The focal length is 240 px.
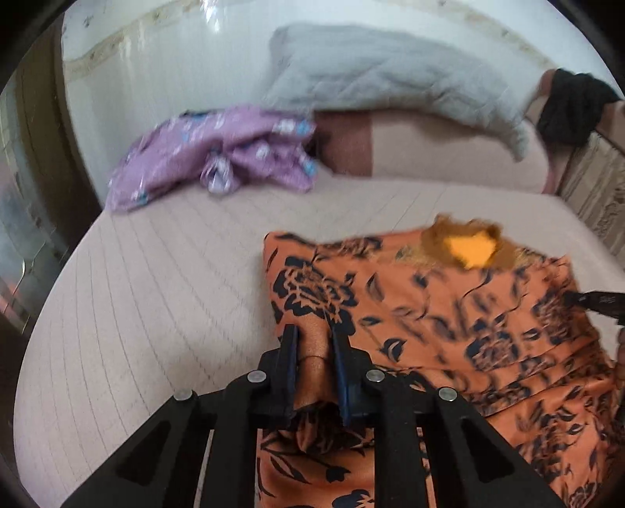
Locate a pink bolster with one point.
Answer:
(430, 145)

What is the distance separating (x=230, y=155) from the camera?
12.50 inches

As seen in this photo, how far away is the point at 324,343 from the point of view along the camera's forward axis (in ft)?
0.358

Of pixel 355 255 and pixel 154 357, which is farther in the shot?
pixel 355 255

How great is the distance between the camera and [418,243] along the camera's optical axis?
0.261m

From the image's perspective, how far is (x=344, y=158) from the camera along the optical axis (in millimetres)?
435

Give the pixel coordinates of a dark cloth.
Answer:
(575, 109)

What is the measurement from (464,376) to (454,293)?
8.7cm

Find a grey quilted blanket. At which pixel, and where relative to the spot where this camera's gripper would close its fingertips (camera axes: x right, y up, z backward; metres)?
(391, 74), offset (0.134, 0.360, -0.158)

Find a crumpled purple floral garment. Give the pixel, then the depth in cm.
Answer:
(210, 156), 32.9 cm

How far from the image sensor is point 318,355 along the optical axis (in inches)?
4.12

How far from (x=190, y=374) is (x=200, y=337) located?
0.037 m

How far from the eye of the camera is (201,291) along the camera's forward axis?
0.231m

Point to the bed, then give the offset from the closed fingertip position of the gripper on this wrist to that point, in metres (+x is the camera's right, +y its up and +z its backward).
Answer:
[156, 292], offset (-0.174, 0.006, -0.099)

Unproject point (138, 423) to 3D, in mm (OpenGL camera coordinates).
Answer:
(-144, -130, -128)

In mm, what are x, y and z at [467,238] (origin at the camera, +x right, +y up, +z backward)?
(203, 38, -264)

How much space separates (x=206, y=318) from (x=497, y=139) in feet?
2.184

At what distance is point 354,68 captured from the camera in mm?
288

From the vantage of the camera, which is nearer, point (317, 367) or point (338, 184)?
point (317, 367)

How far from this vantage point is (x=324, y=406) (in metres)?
0.094

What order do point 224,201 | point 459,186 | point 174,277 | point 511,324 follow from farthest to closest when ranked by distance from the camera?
1. point 459,186
2. point 224,201
3. point 174,277
4. point 511,324
